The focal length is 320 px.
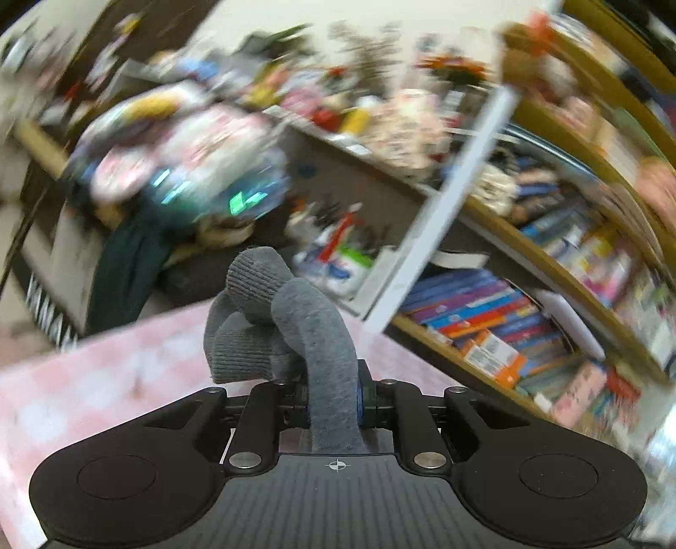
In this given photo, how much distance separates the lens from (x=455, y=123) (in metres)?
0.628

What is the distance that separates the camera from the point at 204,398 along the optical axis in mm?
87

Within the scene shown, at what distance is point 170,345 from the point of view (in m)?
0.245

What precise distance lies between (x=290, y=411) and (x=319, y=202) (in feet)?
2.442

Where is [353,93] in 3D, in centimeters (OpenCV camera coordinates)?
(3.5, -47.6, 64.8)

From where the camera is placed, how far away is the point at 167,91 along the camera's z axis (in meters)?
0.371

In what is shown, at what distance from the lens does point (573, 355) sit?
0.620 metres

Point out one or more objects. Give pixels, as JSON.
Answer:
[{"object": "ribbed cuff", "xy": [253, 274]}]

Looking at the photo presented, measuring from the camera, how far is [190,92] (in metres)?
0.385

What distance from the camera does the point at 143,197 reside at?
34.2 centimetres

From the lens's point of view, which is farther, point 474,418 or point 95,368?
point 95,368

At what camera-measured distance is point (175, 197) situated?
348 millimetres

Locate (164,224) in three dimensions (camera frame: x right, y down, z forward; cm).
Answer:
(-21.0, -8.0, 33.1)

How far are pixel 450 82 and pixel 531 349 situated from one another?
2.400 ft

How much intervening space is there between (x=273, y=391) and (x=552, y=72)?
32.44 inches

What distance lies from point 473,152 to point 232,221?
46.2 cm

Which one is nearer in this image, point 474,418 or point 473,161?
point 474,418

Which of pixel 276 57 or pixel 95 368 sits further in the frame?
pixel 276 57
